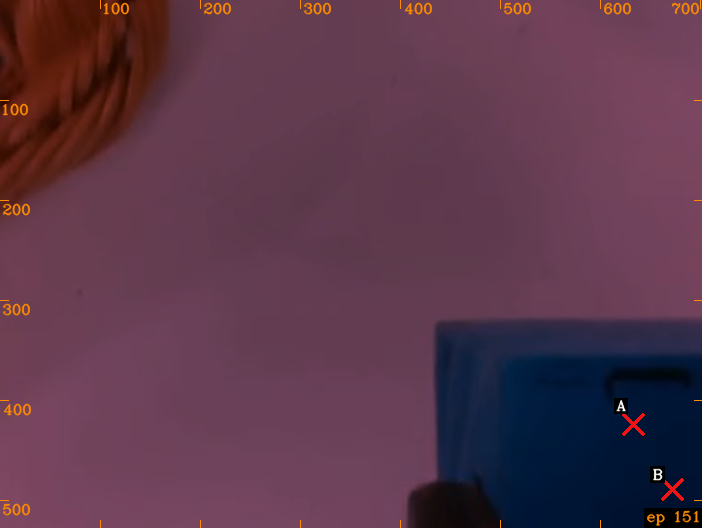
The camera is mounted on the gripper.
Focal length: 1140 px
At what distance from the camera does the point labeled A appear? 10.5 centimeters
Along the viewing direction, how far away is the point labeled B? 10.5 centimeters
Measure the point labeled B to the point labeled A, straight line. 0.7 centimeters
